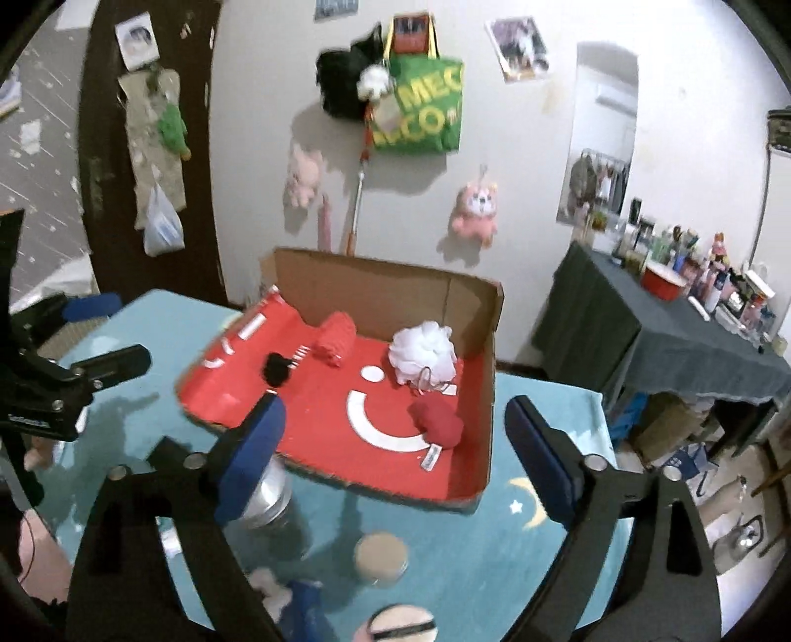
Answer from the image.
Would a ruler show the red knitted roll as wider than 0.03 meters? yes
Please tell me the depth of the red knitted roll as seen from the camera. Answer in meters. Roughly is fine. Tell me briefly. Somewhere near 0.42 meters.
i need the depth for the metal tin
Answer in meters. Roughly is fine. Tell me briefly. Depth: 0.15 meters.
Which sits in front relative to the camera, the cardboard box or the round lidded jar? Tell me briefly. It looks like the round lidded jar is nearer.
